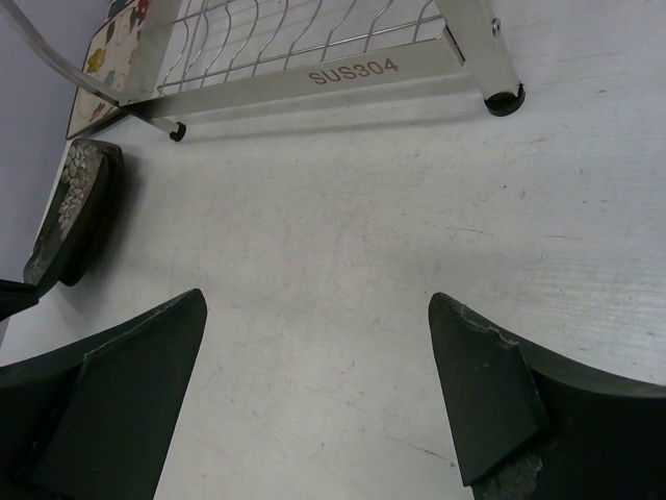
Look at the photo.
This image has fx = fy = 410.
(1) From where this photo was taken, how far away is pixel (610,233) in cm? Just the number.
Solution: 20.6
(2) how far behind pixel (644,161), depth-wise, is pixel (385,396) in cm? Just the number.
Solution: 5.2
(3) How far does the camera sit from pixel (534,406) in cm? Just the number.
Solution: 7.3
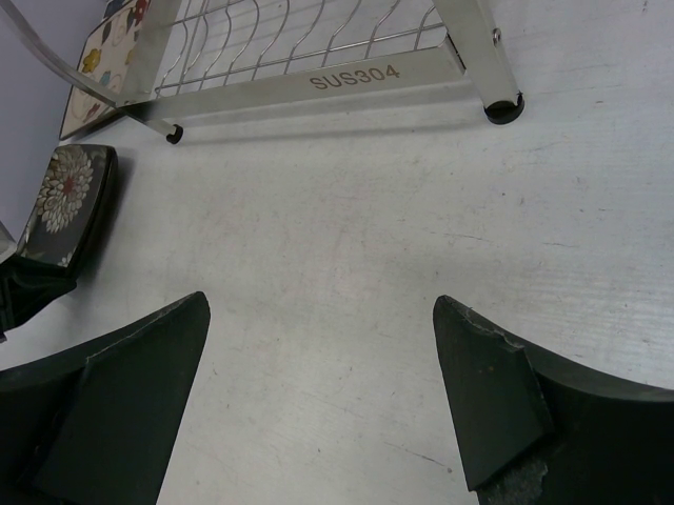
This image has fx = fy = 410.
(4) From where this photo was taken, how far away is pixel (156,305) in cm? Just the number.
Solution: 42.6
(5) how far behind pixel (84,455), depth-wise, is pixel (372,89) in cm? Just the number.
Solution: 18.2
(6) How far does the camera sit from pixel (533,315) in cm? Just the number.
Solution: 22.3
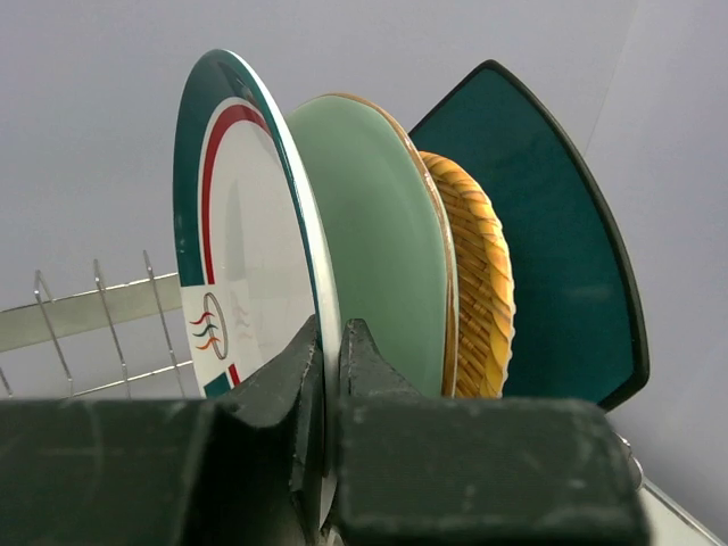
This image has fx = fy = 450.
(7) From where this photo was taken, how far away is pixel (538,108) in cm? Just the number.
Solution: 20.0
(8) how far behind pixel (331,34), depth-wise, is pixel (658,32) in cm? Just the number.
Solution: 13.2
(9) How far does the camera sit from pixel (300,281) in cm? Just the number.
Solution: 16.2
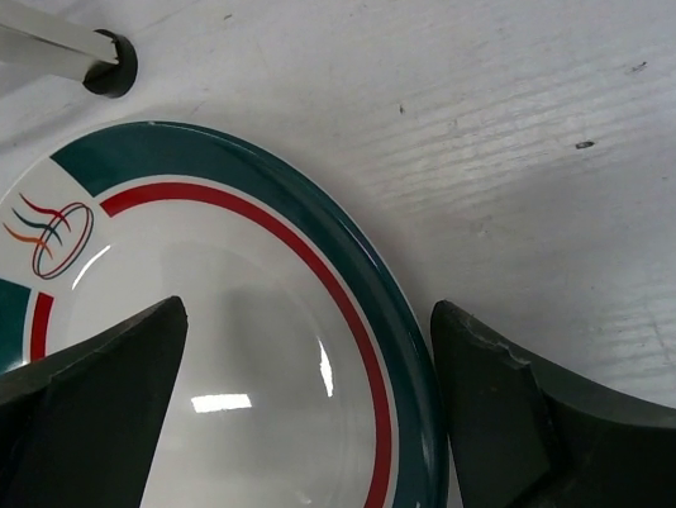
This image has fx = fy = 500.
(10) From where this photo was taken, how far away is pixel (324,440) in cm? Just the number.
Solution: 16.4
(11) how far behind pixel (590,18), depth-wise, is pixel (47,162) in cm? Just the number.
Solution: 5.0
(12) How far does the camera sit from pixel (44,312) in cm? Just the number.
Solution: 20.0
